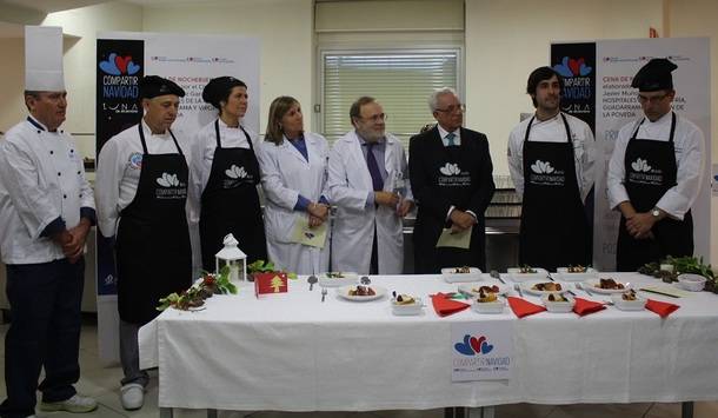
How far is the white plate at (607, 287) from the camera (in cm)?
237.5
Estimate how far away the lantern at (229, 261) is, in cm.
249.8
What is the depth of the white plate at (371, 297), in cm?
229.5
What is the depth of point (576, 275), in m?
2.590
